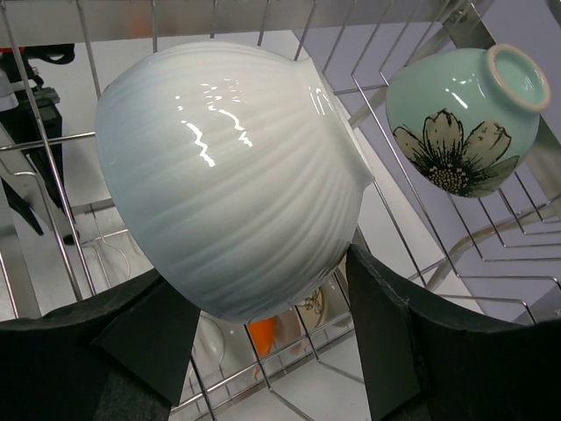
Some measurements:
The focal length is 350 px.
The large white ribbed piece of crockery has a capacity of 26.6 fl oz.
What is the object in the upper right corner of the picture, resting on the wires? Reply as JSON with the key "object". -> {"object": "bowl"}
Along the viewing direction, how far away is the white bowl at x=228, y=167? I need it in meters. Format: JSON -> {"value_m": 0.091}
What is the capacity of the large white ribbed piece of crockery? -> Its capacity is 26.6 fl oz.
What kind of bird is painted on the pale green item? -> It isn't a bird; the painted design on the pale green item is a flower.
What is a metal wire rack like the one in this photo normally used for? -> It is normally used to hold washed dishes while they drain and dry.
